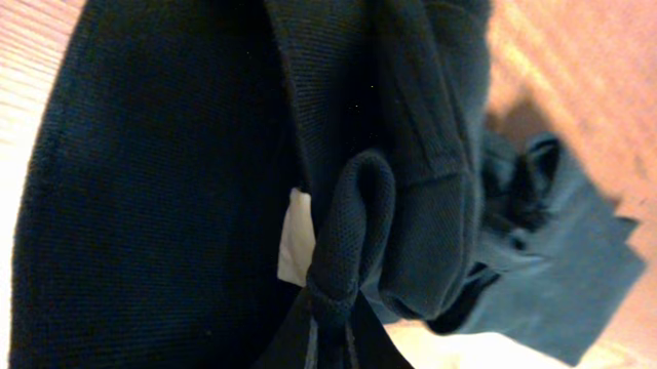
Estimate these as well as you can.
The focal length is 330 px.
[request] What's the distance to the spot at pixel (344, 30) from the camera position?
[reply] About 12.9 cm.
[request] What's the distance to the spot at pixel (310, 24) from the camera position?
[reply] About 12.1 cm.
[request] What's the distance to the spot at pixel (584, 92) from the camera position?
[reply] About 23.5 cm.
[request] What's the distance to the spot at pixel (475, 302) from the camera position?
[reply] About 25.8 cm.
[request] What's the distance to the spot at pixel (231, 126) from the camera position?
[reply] About 15.0 cm.
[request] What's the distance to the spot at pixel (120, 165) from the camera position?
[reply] About 12.3 cm.
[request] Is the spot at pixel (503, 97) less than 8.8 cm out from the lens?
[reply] nope
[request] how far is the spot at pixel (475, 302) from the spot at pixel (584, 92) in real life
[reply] Roughly 17.3 cm.
